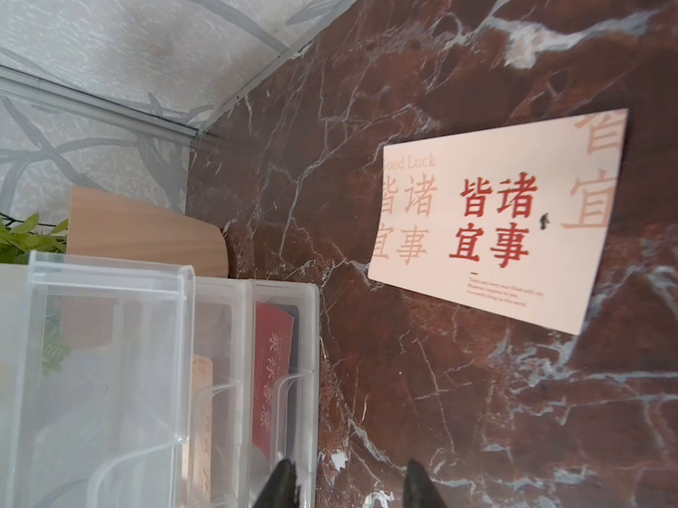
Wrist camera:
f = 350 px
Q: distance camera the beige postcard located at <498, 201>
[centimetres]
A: 19.3 centimetres, roughly.
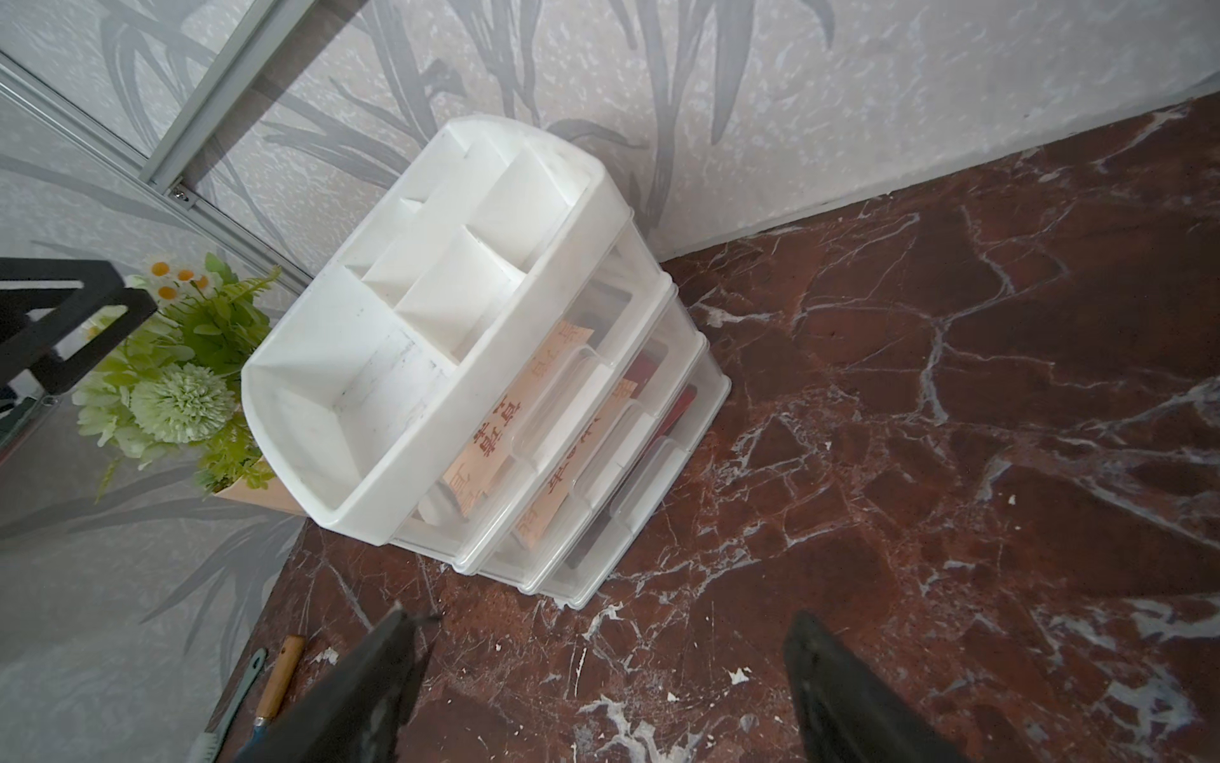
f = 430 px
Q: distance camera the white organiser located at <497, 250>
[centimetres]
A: 27.7 centimetres, roughly.
